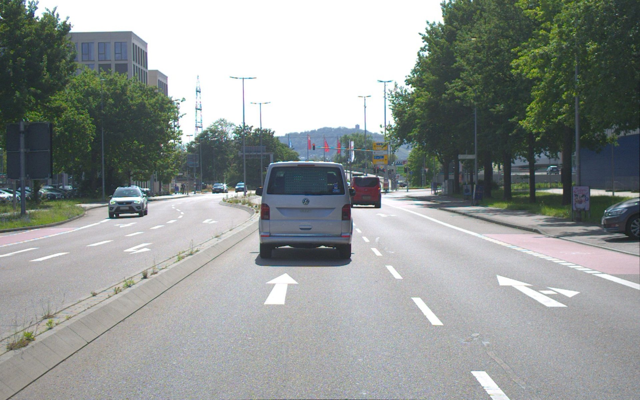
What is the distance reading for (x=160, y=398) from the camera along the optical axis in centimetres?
820

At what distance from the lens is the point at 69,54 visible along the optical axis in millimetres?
58661

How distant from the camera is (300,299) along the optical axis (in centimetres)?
1523

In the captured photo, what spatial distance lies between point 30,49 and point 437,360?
163 feet

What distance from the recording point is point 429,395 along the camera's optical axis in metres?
8.31

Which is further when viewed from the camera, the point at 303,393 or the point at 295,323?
the point at 295,323

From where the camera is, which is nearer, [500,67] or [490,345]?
[490,345]

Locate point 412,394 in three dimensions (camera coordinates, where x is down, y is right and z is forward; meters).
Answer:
(1.44, 0.69, 8.31)

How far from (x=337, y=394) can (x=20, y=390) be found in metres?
2.25

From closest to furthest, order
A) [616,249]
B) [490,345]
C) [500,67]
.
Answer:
[490,345] < [616,249] < [500,67]

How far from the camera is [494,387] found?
8.68 metres

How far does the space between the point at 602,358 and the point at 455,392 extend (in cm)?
228

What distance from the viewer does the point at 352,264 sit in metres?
22.1

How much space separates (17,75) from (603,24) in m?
30.5

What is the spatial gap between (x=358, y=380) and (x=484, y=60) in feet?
182

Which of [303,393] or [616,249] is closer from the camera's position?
[303,393]

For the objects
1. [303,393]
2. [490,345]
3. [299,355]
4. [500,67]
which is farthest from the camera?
[500,67]

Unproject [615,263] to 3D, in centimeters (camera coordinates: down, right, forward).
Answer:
(134, 592, 2271)

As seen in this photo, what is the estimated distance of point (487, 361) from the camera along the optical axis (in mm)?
10085

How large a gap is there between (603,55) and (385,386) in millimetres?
33006

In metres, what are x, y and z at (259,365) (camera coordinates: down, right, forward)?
(1.42, -0.49, 9.64)

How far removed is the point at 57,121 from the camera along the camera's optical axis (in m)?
65.1

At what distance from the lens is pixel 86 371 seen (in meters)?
9.30
